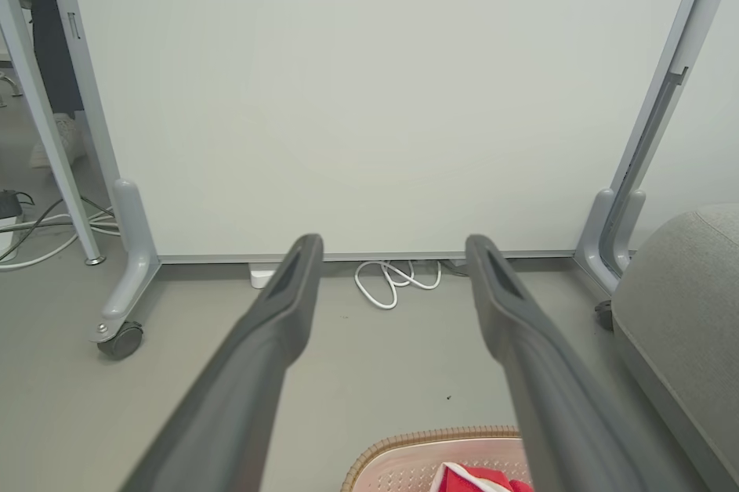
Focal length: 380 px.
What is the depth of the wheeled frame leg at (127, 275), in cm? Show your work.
True size ≈ 27.5 cm
Endpoints: (115, 357), (140, 198)
Apparent size = √((140 - 115)² + (357 - 198)²) = 161 px
Distance from the camera = focal length · true size / apparent size = 380 · 27.5 / 161 = 64.9 cm
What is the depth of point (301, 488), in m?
0.491
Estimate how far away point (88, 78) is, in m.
0.566
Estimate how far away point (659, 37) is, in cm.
66.6
